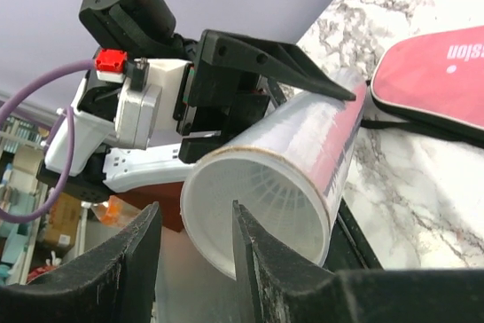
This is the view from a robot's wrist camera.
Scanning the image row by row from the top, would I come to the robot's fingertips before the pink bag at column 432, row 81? No.
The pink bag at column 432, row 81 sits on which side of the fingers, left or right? I'd say right.
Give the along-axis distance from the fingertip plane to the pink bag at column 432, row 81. The pink bag at column 432, row 81: 26.6cm.
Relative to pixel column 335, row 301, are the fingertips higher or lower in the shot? The fingertips are higher in the shot.
